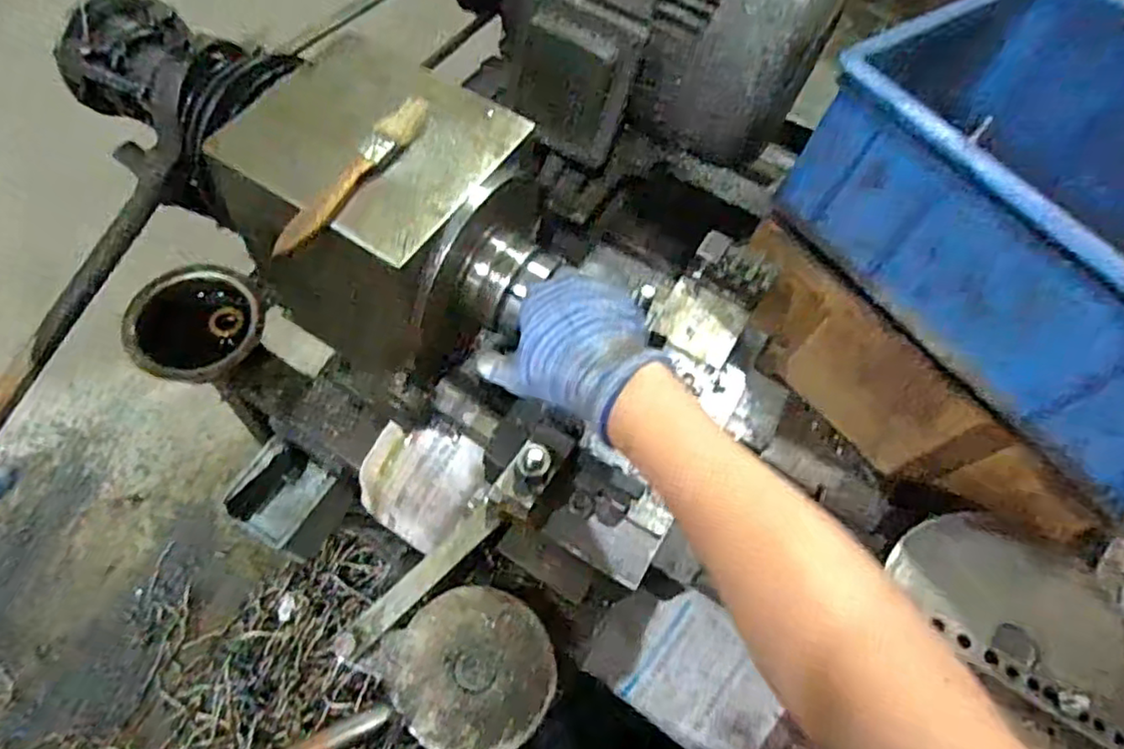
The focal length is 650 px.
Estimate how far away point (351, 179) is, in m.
0.411
